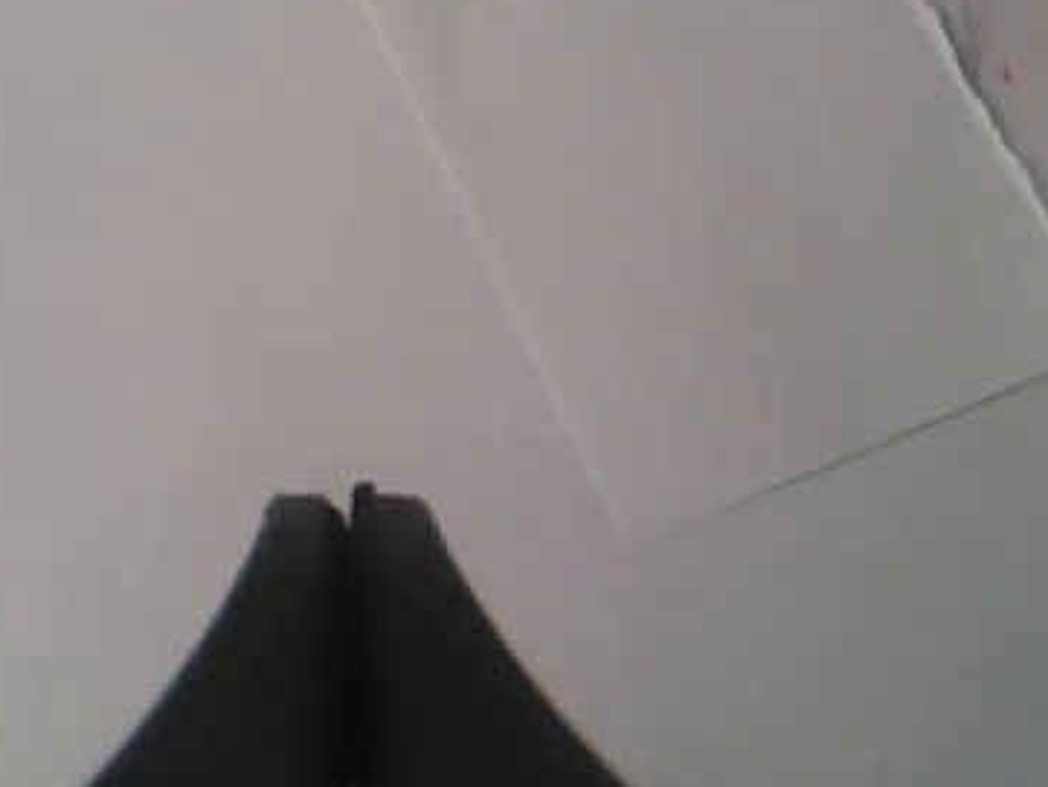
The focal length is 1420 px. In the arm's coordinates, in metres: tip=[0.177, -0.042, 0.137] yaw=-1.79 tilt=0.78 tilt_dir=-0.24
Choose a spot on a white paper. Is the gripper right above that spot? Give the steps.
White paper: at (773, 257)
Spot straight below the gripper: (323, 730)
Gap right in the image ≈ 0.087 m
Gap up in the image ≈ 0.087 m
Image right, in the arm's axes = (cos(yaw), sin(yaw)) = (cos(-1.79), sin(-1.79)) = (-0.217, -0.976)
Image up, in the arm's axes = (-sin(yaw), cos(yaw)) = (0.976, -0.217)
Move = gap right · image right + gap up · image up = 0.087 · (-0.217, -0.976) + 0.087 · (0.976, -0.217) = (0.066, -0.104) m
Target = tip + move = (0.177, -0.042) + (0.066, -0.104) = (0.243, -0.146) m
Length of the move = √(0.066² + (-0.104)²) = 0.123 m
Lined up (within 0.02 m)? 0.123 ≥ 0.02, so no
